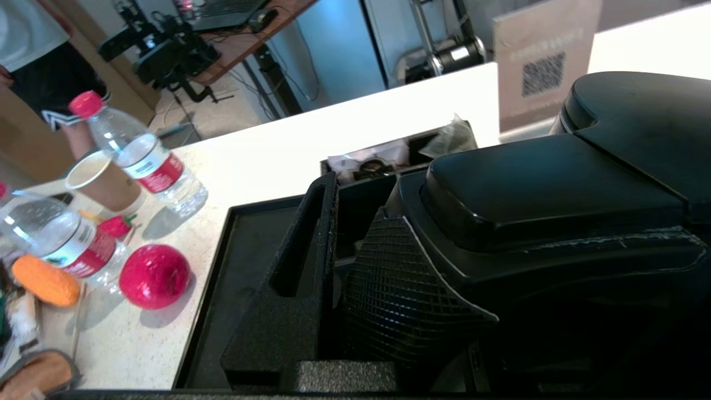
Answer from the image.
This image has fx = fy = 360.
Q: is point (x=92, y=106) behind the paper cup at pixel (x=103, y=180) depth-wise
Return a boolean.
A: false
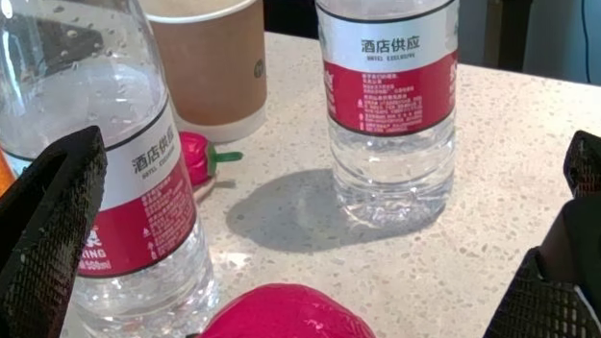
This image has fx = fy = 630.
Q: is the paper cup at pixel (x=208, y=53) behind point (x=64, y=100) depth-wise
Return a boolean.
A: true
